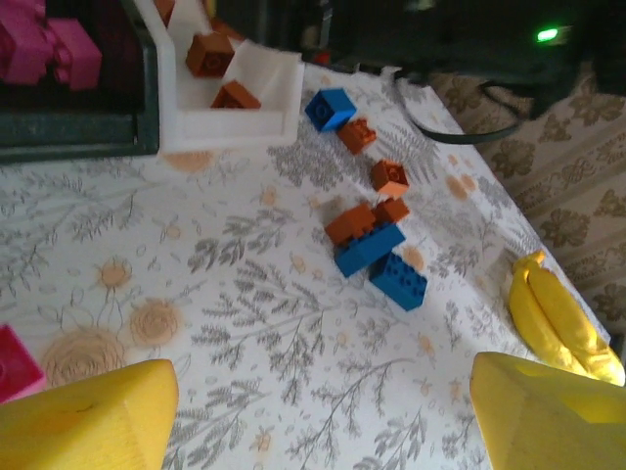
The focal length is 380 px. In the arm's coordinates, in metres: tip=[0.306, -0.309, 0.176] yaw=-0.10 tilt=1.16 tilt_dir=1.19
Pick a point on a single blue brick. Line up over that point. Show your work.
Single blue brick: at (330, 109)
Where the gripper would land: (165, 447)
Gap right in the picture ≈ 0.090 m
Gap up in the picture ≈ 0.309 m
Picture right, in the arm's axes = (cos(yaw), sin(yaw)) = (cos(-0.10), sin(-0.10)) = (0.995, -0.100)
Picture up, in the arm's axes = (-sin(yaw), cos(yaw)) = (0.100, 0.995)
Move = gap right · picture right + gap up · picture up = 0.090 · (0.995, -0.100) + 0.309 · (0.100, 0.995) = (0.120, 0.298) m
Target = tip + move = (0.306, -0.309) + (0.120, 0.298) = (0.426, -0.011) m
Distance to move = √(0.120² + 0.298²) = 0.321 m
Lined up before moving (within 0.02 m)? 0.321 ≥ 0.02, so no
